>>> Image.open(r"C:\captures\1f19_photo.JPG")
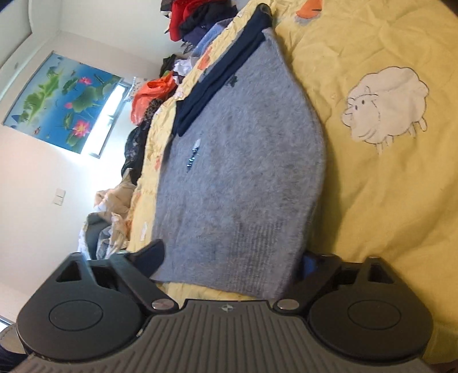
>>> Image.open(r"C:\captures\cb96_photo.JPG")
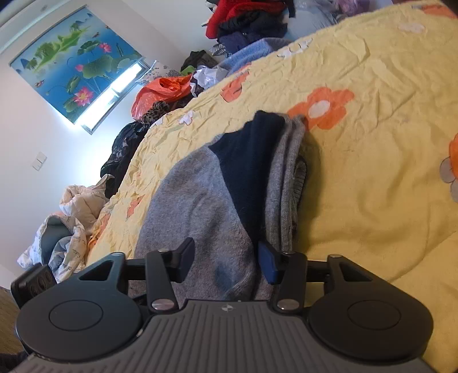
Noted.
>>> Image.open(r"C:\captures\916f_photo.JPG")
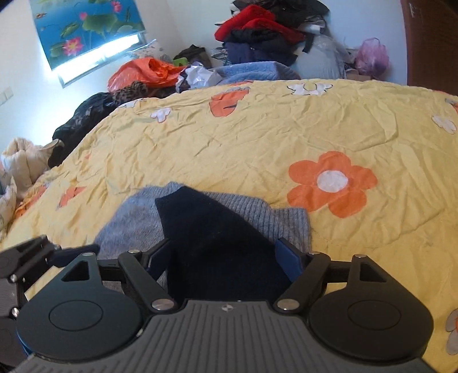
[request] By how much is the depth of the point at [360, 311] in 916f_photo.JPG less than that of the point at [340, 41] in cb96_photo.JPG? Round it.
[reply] 24 centimeters
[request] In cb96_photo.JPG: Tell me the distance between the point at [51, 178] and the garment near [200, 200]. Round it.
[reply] 222 centimeters
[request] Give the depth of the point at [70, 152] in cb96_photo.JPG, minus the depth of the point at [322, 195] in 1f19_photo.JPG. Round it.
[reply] 158 centimeters
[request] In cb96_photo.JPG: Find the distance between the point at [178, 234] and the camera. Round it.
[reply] 18 centimeters
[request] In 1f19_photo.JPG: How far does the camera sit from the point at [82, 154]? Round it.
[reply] 199 centimeters
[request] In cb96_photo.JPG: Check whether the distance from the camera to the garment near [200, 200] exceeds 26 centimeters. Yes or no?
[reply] No
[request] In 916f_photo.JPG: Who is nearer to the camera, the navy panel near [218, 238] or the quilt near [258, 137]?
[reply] The navy panel
